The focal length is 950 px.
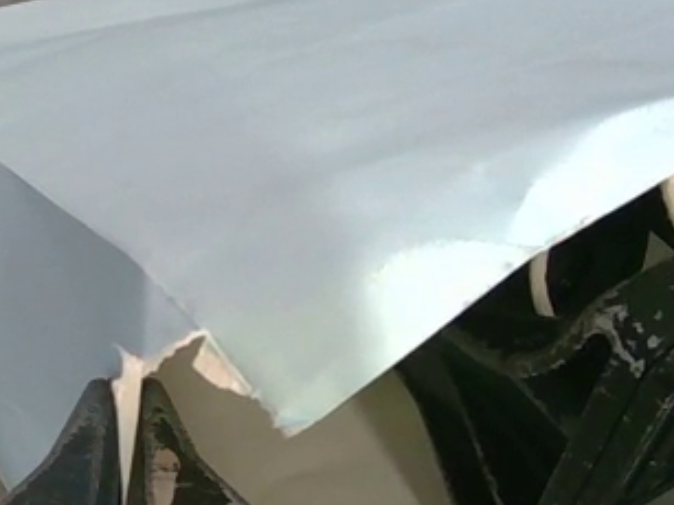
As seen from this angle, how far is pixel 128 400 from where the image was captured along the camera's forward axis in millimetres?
129

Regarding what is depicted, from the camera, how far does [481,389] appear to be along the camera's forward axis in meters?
0.200

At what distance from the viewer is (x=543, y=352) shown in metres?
0.170

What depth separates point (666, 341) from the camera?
0.138m

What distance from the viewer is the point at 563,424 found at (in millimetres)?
170

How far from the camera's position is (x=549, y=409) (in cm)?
17.1

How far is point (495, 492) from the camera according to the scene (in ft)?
0.672

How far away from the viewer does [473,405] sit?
0.207 meters
